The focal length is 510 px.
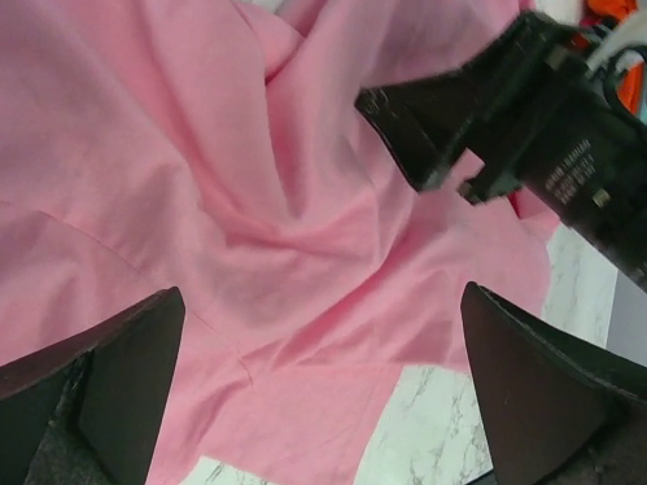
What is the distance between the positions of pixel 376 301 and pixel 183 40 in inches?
7.67

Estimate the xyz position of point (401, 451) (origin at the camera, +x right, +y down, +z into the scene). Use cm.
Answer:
(6.2, 16.8, 40.8)

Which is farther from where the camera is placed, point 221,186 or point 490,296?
point 221,186

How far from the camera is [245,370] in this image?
28.3 centimetres

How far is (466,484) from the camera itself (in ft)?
1.617

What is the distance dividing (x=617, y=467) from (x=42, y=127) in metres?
0.215

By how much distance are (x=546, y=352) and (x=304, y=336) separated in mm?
218

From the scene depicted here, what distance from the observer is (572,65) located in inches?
8.61

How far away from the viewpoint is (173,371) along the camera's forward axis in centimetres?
14.1

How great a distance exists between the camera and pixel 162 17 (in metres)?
0.215

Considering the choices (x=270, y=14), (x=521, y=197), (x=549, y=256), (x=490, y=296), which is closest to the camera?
(x=490, y=296)

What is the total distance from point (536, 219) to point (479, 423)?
0.203 meters

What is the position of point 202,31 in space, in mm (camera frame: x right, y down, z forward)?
(-55, -95, 227)

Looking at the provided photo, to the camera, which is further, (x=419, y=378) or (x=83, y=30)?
(x=419, y=378)

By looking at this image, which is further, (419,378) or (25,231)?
(419,378)

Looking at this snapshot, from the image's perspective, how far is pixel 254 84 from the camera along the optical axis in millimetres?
245

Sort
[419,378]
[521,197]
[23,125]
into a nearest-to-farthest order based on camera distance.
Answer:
1. [23,125]
2. [419,378]
3. [521,197]

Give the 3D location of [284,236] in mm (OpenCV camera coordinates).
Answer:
(-21, -3, 275)

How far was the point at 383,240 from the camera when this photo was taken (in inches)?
12.73

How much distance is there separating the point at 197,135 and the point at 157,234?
0.049m

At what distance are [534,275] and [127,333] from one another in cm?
44.7

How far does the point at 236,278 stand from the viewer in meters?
0.262

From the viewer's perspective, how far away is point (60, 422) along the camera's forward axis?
0.081 metres
